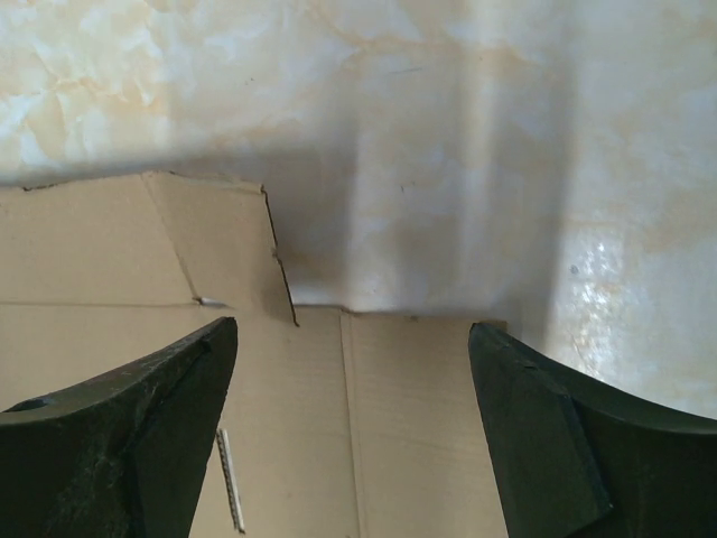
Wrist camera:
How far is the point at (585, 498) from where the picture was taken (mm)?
about 75 millimetres
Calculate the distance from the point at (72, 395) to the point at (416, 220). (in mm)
about 112 millimetres
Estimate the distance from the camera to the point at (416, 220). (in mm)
about 154 millimetres
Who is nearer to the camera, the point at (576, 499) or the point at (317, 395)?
the point at (576, 499)
